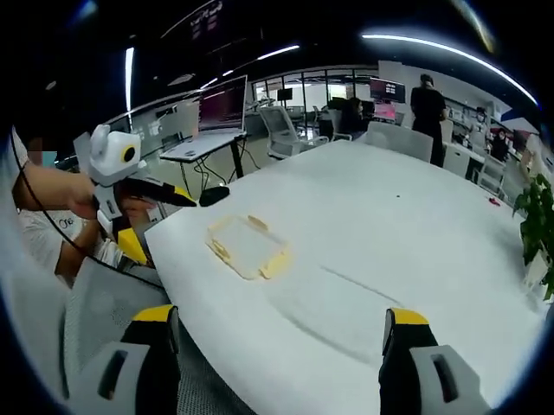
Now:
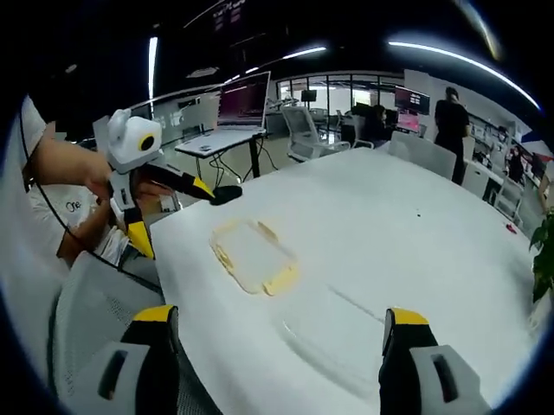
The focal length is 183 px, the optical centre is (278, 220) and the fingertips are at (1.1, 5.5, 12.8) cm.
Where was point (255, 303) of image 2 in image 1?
[254, 288]
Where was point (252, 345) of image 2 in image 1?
[256, 325]
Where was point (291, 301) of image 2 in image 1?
[287, 281]
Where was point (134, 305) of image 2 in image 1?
[137, 305]
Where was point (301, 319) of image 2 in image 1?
[299, 297]
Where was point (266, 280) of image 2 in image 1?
[262, 266]
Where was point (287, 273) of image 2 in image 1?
[280, 258]
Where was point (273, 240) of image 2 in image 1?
[263, 231]
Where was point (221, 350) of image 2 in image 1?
[227, 334]
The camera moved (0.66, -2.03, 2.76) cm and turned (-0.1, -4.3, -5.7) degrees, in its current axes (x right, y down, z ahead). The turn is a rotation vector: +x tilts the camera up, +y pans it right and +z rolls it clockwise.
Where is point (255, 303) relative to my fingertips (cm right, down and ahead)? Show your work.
Match in image 1: (254, 288)
Lens distortion: too large to triangulate
Depth ≈ 25.3 cm
Right of the camera ≈ -3.3 cm
Down from the camera ≈ 12.5 cm
From the fingertips = (right, down, depth) - fingertips = (-3.3, 12.5, 25.3) - (1.1, 5.5, 12.8) = (-4.4, 7.0, 12.5) cm
Would the fingertips close on that exact spot? no
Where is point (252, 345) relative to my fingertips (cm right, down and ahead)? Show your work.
Match in image 1: (256, 325)
Lens distortion: too large to triangulate
Depth ≈ 19.9 cm
Right of the camera ≈ -3.4 cm
Down from the camera ≈ 16.4 cm
From the fingertips = (right, down, depth) - fingertips = (-3.4, 16.4, 19.9) - (1.1, 5.5, 12.8) = (-4.5, 10.9, 7.1) cm
Would the fingertips close on that exact spot? no
